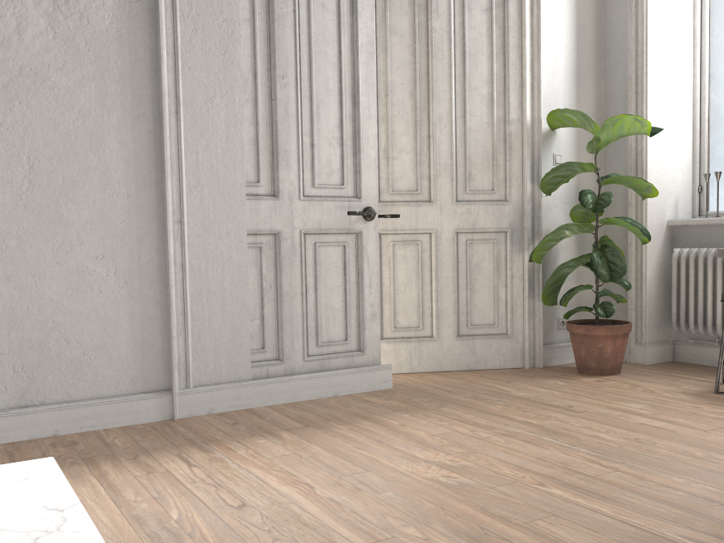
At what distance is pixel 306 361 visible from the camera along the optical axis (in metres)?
3.93

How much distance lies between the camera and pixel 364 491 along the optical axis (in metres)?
2.42

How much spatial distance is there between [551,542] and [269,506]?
88cm

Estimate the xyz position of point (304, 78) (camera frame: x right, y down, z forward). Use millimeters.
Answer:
(-300, -1017, 3914)

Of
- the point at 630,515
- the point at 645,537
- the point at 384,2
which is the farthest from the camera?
the point at 384,2

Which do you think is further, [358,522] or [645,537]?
[358,522]

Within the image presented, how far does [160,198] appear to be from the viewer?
3512 millimetres

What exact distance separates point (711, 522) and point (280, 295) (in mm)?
2365

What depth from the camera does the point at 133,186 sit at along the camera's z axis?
3.45 metres

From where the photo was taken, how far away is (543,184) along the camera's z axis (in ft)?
15.0

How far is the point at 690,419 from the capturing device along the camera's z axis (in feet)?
10.7

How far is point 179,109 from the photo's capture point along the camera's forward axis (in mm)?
3535

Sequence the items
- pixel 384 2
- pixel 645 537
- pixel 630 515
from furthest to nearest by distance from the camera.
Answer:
pixel 384 2
pixel 630 515
pixel 645 537

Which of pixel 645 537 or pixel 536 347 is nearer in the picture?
pixel 645 537

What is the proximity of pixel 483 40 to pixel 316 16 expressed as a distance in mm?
1210

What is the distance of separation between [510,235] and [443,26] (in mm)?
1358

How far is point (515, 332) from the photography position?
468 cm

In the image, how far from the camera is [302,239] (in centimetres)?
390

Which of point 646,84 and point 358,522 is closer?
point 358,522

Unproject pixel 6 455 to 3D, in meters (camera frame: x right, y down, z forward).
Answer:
(-1.42, 0.74, 2.98)

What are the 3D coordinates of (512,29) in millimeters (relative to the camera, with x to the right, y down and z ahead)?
(940, -1514, 4613)

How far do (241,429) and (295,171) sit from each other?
1.38 meters

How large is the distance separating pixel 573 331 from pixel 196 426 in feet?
7.57
